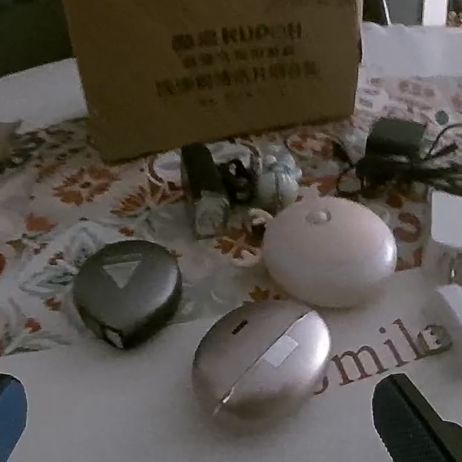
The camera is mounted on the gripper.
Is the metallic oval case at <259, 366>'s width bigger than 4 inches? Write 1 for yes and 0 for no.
0
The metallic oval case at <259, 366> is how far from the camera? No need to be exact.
About 15 centimetres from the camera.
